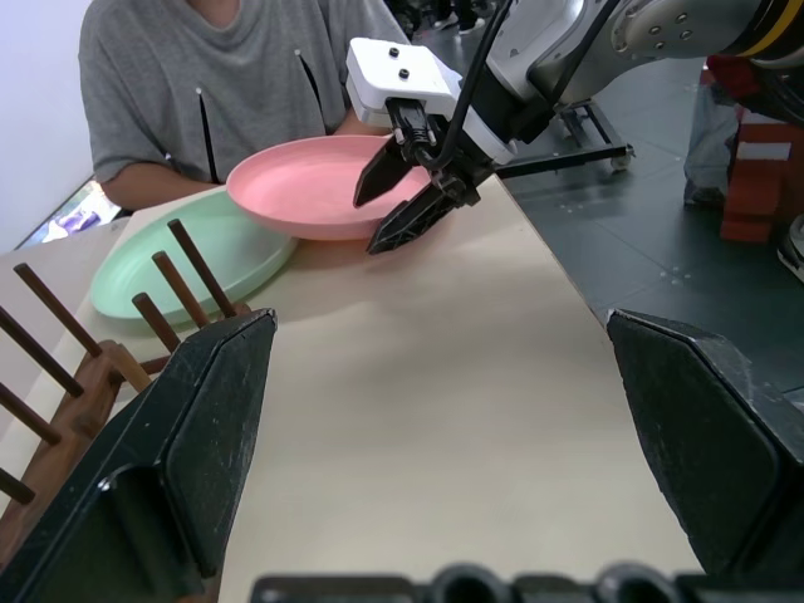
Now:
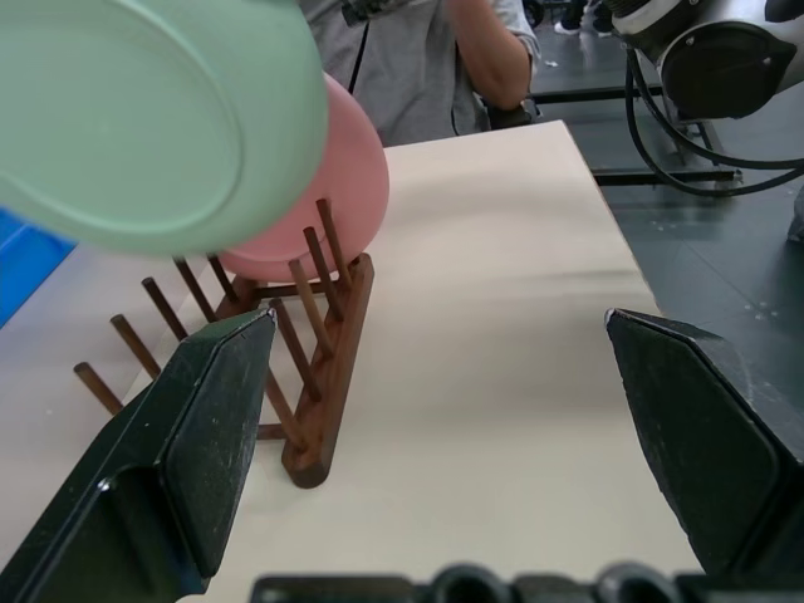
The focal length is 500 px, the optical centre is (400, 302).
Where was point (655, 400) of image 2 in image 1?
on the gripper
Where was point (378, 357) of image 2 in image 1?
[269, 432]
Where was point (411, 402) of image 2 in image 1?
[313, 488]
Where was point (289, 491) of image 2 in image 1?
out of view
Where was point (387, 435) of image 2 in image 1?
[286, 543]
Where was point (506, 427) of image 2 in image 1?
[436, 502]
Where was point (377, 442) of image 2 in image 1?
[274, 557]
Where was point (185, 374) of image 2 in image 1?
on the gripper
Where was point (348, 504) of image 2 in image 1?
out of view
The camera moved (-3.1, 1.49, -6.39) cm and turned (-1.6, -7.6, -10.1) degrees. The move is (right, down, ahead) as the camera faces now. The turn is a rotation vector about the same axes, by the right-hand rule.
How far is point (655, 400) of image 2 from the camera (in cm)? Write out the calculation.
Same point in image 1: it moves with the camera, so can't triangulate
Depth ~ 8.6 cm
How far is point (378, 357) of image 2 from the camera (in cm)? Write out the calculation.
Same point in image 1: (269, 432)
Lens distortion: small
Corrected for the turn = (269, 432) rotated by (1.6, 7.6, 10.1) degrees = (319, 396)
Shift in x = 319 - 378 = -59 px
Pixels from centre = 319 - 400 = -81 px
Depth = (focal length * move right - pixels from centre * move ahead) / shift = (500 * (-3.1) - (-81) * (-6.39)) / (-59) = (-1550 - 517.59) / (-59) = -2067.59 / (-59) = 35.0 cm
